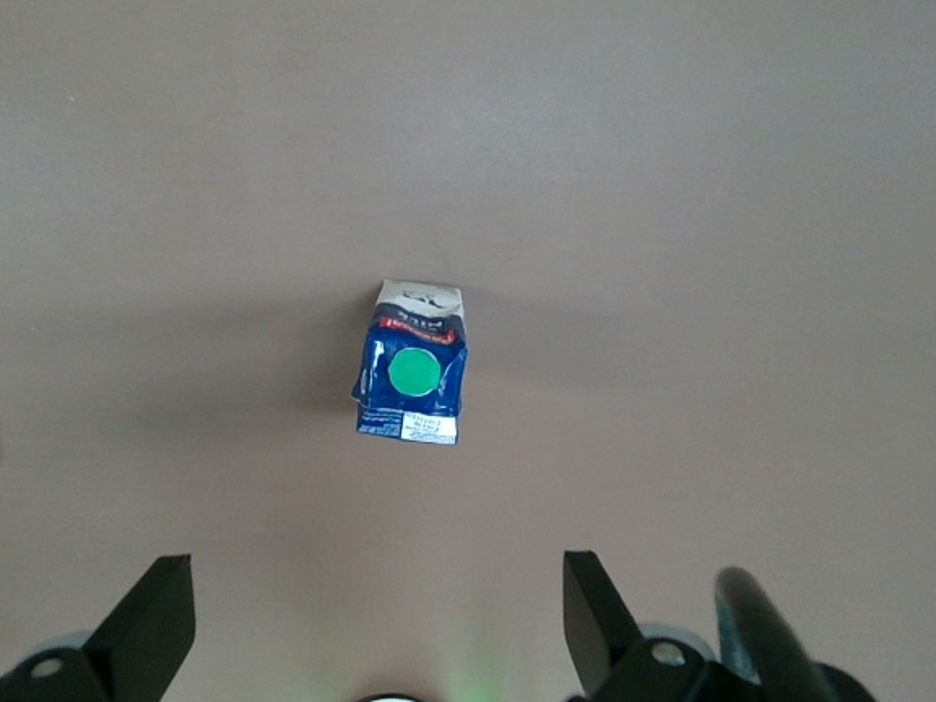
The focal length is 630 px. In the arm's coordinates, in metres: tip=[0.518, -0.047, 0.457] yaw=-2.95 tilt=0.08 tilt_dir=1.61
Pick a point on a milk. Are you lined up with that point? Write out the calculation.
Milk: at (411, 363)
Where the gripper would land: (404, 344)
Offset right in the image ≈ 0.005 m
Offset up in the image ≈ -0.010 m
Image right, in the arm's axes = (cos(yaw), sin(yaw)) = (cos(-2.95), sin(-2.95)) = (-0.982, -0.190)
Image up, in the arm's axes = (-sin(yaw), cos(yaw)) = (0.190, -0.982)
Move = offset right * image right + offset up * image up = 0.005 * (-0.982, -0.190) + (-0.010) * (0.190, -0.982) = (-0.007, 0.009) m
Target = tip + move = (0.518, -0.047) + (-0.007, 0.009) = (0.511, -0.038) m
Distance to move = sqrt((-0.007)^2 + 0.009^2) = 0.011 m
Lined up (within 0.02 m)? 0.011 < 0.02, so yes
